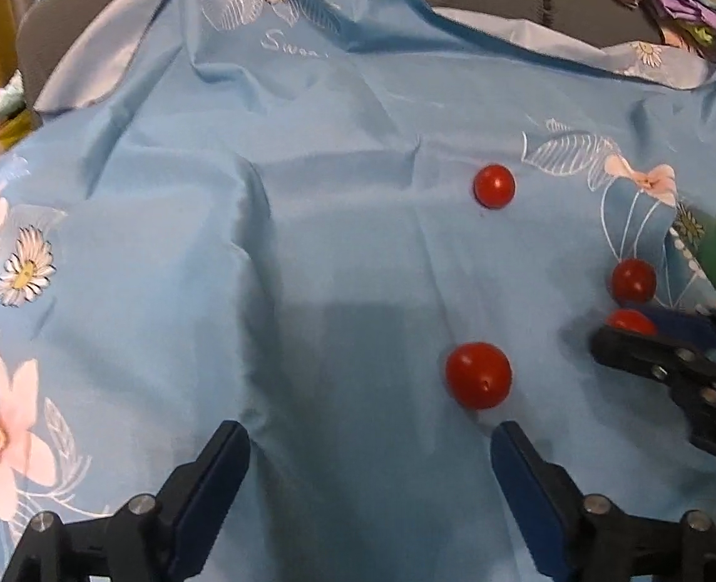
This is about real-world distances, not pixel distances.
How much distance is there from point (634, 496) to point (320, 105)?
0.986 feet

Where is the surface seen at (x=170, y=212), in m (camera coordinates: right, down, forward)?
(-0.106, -0.046, 0.197)

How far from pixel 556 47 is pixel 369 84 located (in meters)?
0.324

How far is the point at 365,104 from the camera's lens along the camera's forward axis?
10.20 inches

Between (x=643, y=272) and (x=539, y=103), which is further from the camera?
(x=539, y=103)

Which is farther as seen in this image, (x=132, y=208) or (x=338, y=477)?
(x=132, y=208)

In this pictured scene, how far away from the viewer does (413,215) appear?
22.9cm

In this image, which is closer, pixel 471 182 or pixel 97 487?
pixel 97 487

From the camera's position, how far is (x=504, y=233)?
0.748 ft

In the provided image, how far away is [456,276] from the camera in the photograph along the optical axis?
0.671ft

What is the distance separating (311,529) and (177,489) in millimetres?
65

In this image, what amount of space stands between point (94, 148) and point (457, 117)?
0.995ft

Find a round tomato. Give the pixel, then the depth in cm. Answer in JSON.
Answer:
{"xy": [478, 373], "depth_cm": 14.8}

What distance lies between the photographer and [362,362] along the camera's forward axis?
0.171m

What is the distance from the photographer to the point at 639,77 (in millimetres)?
423

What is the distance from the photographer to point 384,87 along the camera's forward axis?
1.080 ft

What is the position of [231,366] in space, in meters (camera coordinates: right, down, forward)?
(-0.047, 0.027, 0.135)

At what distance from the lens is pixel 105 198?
0.725 ft
